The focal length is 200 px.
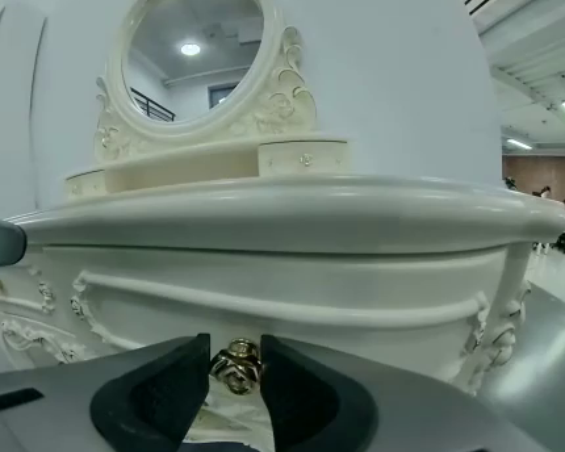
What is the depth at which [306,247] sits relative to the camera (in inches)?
3.44

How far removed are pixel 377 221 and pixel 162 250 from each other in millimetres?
104

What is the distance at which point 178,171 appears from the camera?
0.419 m

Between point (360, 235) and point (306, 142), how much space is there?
12.20 inches

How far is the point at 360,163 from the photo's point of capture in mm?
493

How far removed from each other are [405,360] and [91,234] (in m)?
0.208

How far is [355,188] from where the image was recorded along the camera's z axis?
0.086m

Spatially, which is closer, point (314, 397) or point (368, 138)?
point (314, 397)

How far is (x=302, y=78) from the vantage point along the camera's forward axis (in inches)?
17.25

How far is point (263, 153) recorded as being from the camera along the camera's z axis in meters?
0.363

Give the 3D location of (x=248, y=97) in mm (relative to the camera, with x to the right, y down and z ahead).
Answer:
(-69, -312, 434)

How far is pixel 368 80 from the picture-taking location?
0.458 meters

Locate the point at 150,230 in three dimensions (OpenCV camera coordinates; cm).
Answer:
(-6.7, 0.2, 8.7)

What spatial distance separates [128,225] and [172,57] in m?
3.188

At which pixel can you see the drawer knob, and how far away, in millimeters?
(237, 367), 88 millimeters

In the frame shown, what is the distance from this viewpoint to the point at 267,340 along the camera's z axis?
0.091 meters

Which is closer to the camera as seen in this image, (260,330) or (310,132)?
(260,330)
